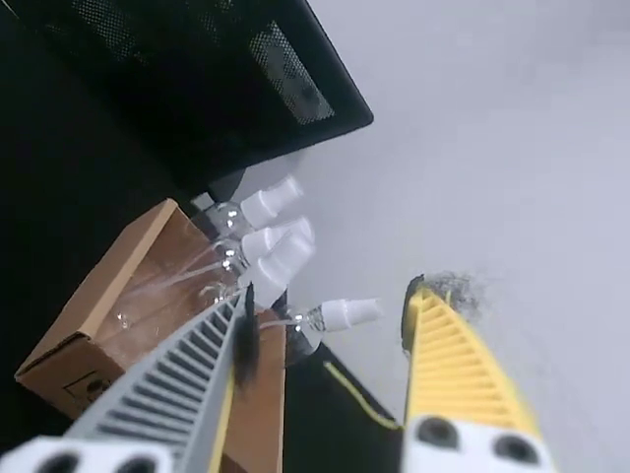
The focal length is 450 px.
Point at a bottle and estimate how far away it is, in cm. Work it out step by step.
Position in the image: (223, 219)
Endpoints: (203, 230), (302, 192)
Size in the image = √((302 − 203)² + (230 − 192)²) = 106 px
True size ≈ 7.6 cm
Depth = focal length × true size ÷ size in the image = 450 × 7.6 ÷ 106 = 32.3 cm
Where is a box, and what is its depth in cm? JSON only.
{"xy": [114, 334], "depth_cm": 28.7}
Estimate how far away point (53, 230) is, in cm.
29.4
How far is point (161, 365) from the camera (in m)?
0.092
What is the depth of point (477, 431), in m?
0.079
